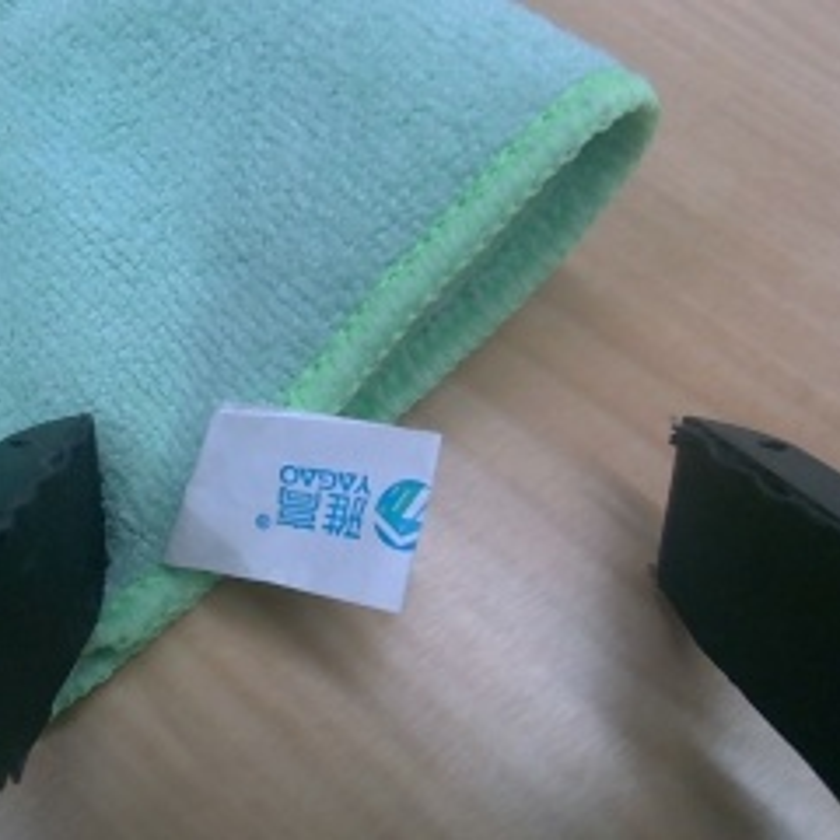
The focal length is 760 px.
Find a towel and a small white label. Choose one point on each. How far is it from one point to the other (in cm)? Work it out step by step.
Towel: pixel (141, 211), depth ≈ 10.0 cm
Small white label: pixel (309, 484), depth ≈ 8.3 cm
Gap in the image plane ≈ 4.1 cm
Depth gap = 10.0 - 8.3 = 1.7 cm
Straight-line distance = √(gap in the image plane² + depth gap²) = √(4.1² + 1.7²) = 4.4 cm
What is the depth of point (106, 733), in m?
0.10
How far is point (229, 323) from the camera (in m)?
0.09
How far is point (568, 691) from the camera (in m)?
0.10
